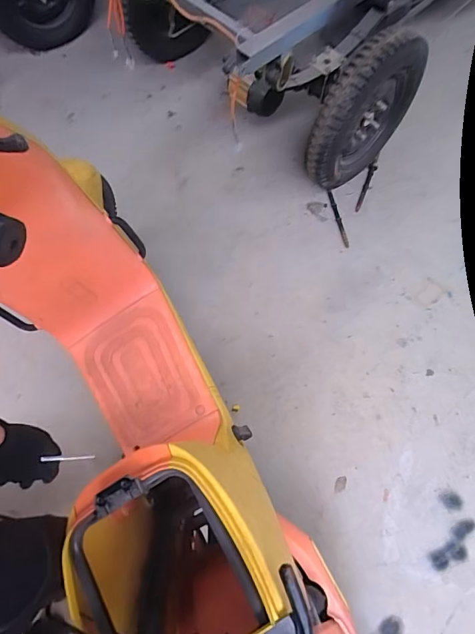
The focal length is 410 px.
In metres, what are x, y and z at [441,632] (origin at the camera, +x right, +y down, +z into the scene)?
(0.499, 0.773, 1.003)

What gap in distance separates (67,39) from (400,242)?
1543mm

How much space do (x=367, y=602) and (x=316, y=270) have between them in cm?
93.3

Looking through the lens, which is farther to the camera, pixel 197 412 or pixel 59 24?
pixel 59 24

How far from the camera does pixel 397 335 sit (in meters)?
1.260

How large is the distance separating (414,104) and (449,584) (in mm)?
1440

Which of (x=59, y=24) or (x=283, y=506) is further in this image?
(x=59, y=24)

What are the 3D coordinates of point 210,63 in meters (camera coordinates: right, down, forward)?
(-0.100, -0.940, 1.515)

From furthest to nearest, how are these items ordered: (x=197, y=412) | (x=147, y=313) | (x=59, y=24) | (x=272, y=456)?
(x=59, y=24), (x=272, y=456), (x=147, y=313), (x=197, y=412)

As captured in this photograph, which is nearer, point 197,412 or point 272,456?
point 197,412

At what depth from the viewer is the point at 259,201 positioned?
4.686 ft

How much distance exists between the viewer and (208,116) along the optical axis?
1526mm

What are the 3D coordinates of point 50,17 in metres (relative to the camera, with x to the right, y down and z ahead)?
(-0.755, -1.210, 1.651)

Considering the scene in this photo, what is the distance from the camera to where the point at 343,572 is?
105.4 centimetres

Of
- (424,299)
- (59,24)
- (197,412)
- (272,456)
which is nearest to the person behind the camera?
(197,412)

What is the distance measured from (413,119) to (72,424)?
4.847ft

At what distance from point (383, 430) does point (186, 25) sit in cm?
147.3

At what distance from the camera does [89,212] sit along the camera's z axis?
0.831 meters

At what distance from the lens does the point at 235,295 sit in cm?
133.2

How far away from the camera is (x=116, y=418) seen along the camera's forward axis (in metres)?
0.977

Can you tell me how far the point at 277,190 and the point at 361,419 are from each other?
80.5cm

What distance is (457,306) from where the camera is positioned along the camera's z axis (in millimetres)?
1268

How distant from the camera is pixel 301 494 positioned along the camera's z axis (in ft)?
3.636
